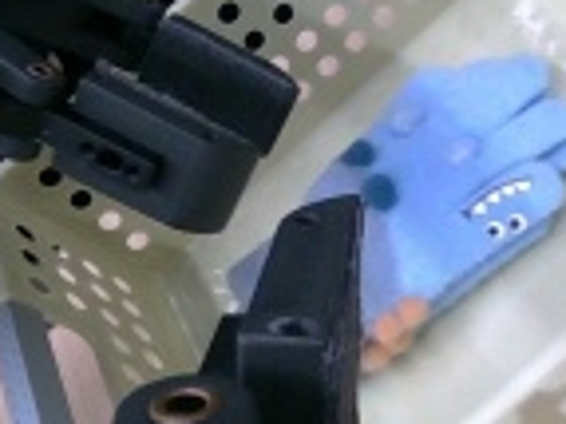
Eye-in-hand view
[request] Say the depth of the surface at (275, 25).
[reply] Roughly 33.3 centimetres
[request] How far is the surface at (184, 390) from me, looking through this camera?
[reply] Roughly 7.3 centimetres
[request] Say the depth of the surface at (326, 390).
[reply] Roughly 7.2 centimetres
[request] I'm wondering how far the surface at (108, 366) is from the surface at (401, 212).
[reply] Roughly 10.9 centimetres
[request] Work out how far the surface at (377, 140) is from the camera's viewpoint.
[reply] Roughly 30.8 centimetres
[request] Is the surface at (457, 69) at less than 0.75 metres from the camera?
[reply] Yep
